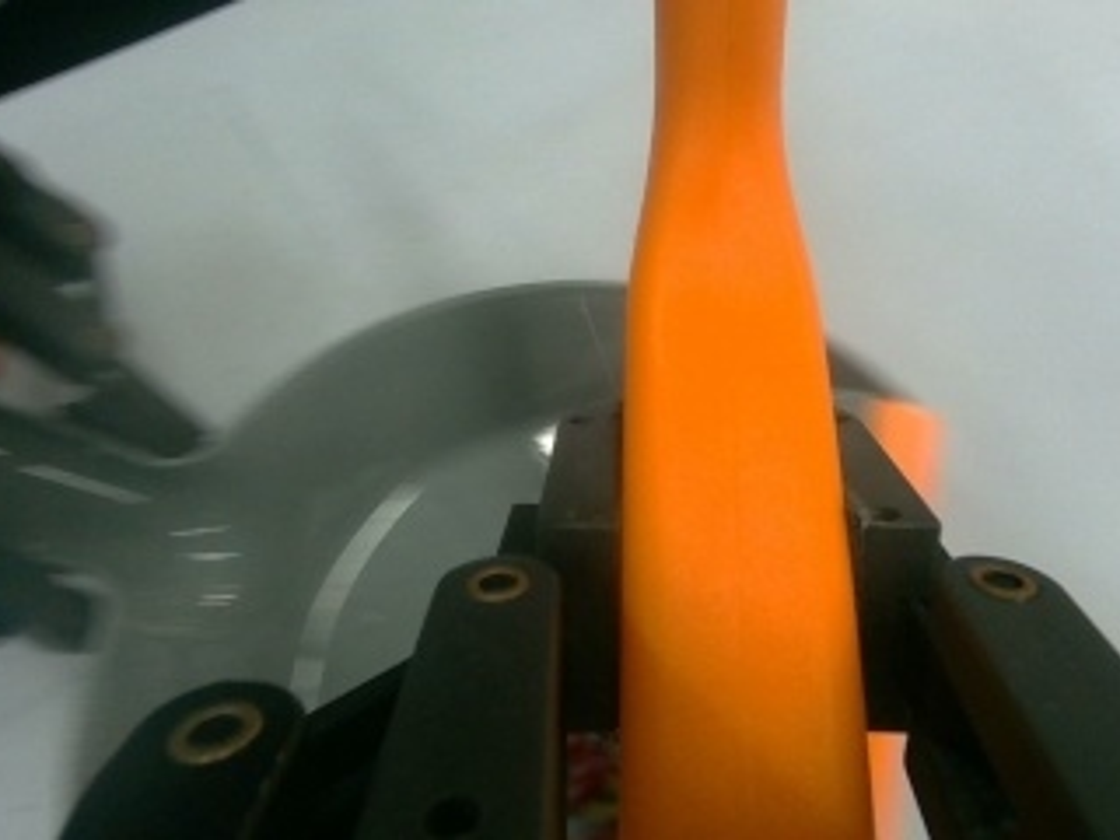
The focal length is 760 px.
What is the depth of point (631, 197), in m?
0.24
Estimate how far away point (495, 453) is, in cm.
19.9
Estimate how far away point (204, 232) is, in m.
0.25
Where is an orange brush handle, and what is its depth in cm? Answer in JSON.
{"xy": [743, 687], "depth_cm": 7.0}
